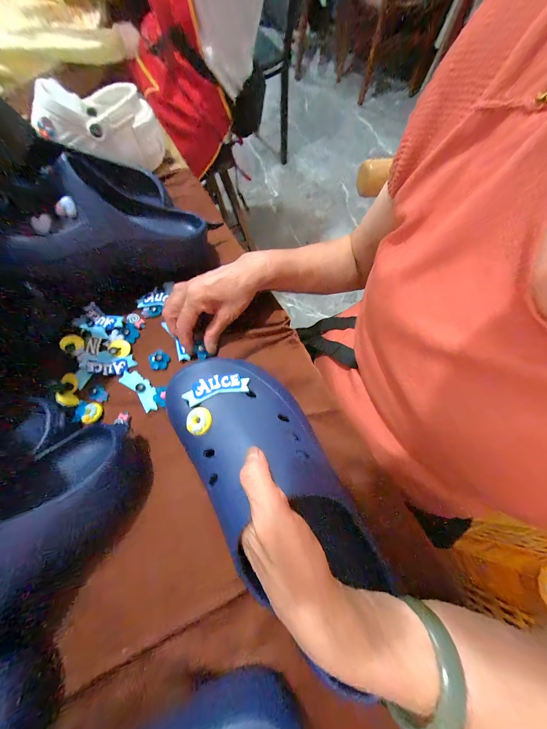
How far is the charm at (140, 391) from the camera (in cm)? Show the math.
Edge pixels: (124, 371), (158, 408)
True span ≈ 6.2 cm
Span in the image = √((158 - 124)² + (408 - 371)²) = 50 px
Focal length ≈ 260 px
Distance from the camera = focal length × true span / span in the image = 260 × 6.2 / 50 = 32.2 cm
